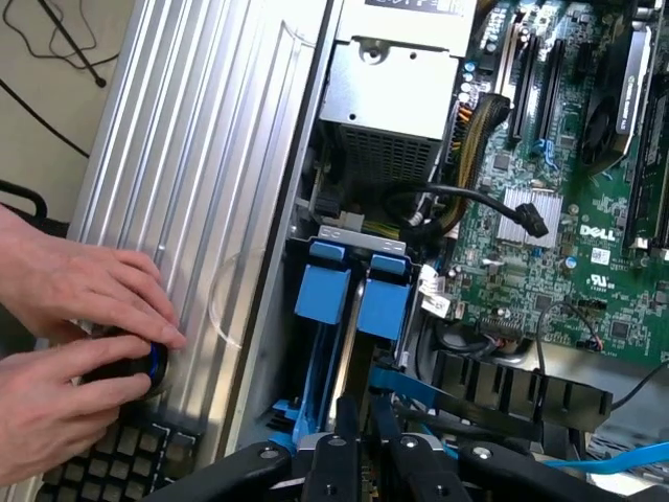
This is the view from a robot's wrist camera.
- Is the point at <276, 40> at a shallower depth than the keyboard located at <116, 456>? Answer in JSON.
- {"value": false}
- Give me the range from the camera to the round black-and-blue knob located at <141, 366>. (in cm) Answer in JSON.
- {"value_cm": 32.9}
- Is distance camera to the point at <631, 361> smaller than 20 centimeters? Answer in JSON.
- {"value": false}
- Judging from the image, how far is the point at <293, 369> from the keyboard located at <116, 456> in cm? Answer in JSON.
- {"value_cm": 20.4}
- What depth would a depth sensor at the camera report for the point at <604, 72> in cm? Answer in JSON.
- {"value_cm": 30.2}
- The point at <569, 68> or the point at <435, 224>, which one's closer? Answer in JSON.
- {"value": "point at <435, 224>"}
